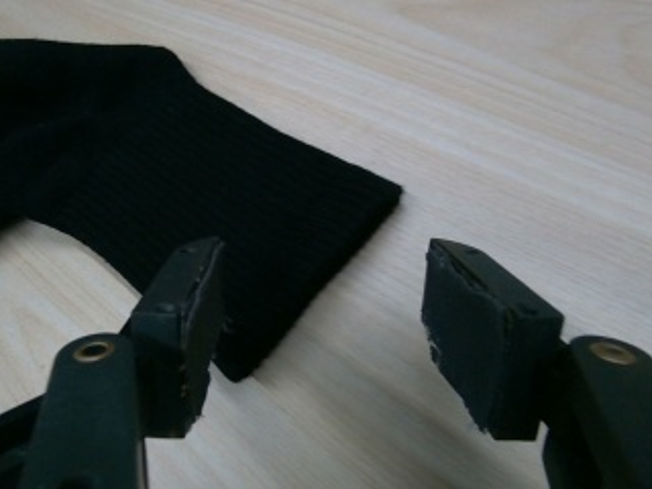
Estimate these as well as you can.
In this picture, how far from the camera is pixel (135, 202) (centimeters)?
15.3
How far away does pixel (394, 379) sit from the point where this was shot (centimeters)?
12.0
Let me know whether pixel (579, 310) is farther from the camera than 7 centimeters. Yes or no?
yes
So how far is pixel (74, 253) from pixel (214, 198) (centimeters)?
5.7
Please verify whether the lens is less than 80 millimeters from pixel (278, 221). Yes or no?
no
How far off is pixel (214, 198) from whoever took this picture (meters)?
0.147
